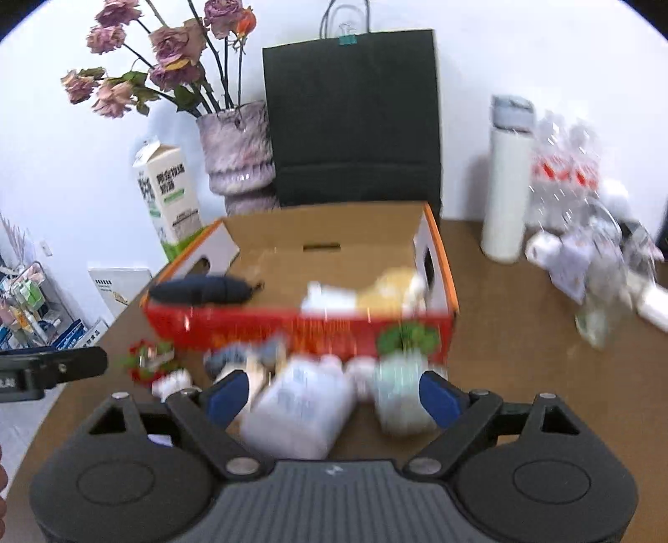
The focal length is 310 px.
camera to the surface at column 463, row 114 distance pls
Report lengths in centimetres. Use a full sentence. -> Relative to the camera, the surface at column 463, row 114 sits at a depth of 40.8 cm.
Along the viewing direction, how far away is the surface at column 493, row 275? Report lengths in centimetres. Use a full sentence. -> In camera coordinates, the surface at column 493, row 275 has a depth of 37.8 cm.
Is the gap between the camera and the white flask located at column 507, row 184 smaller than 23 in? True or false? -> True
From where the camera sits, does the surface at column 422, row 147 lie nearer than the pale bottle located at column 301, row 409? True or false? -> False
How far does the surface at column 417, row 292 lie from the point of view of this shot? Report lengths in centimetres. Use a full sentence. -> The surface at column 417, row 292 has a depth from the camera of 28.9 cm.
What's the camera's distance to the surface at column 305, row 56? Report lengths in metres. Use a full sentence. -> The distance from the camera to the surface at column 305, row 56 is 0.329 m.
